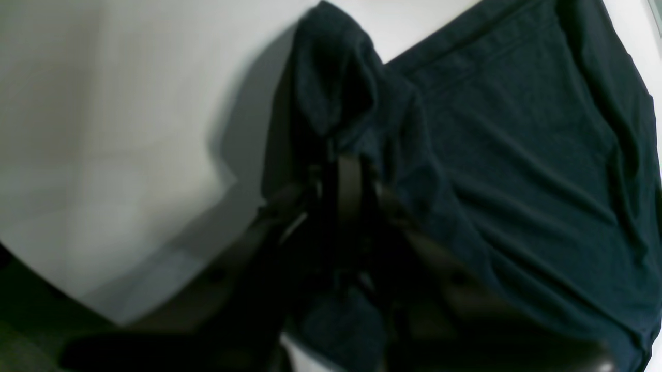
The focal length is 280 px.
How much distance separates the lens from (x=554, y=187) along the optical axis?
223 mm

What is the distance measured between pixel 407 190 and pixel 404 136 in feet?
0.098

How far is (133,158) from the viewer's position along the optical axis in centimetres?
11.0

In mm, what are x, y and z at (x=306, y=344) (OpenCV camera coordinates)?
(-14, 73, 131)

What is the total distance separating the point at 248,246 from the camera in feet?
0.235

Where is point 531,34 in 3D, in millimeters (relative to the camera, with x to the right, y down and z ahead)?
(152, -120, 216)

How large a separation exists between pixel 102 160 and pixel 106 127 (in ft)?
0.043

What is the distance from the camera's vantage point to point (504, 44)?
0.661 ft

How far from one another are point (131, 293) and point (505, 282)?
0.216m

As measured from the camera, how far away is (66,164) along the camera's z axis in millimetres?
101

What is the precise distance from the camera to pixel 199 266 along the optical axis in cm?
12.1

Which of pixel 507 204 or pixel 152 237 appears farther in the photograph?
pixel 507 204

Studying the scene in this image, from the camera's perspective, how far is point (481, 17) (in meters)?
0.202

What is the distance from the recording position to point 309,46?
13.1 cm

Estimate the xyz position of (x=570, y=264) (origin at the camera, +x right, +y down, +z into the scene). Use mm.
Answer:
(193, 62, 229)

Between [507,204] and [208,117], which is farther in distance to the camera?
[507,204]

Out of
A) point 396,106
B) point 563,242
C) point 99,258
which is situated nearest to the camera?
point 99,258

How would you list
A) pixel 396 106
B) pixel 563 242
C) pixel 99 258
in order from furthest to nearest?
pixel 563 242 → pixel 396 106 → pixel 99 258

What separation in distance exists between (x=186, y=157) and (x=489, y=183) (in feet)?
0.592

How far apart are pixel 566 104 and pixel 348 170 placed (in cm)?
24.4

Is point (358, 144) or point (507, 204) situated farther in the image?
point (507, 204)

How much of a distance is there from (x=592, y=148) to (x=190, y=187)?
33.0 centimetres

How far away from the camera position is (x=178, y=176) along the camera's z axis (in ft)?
0.385
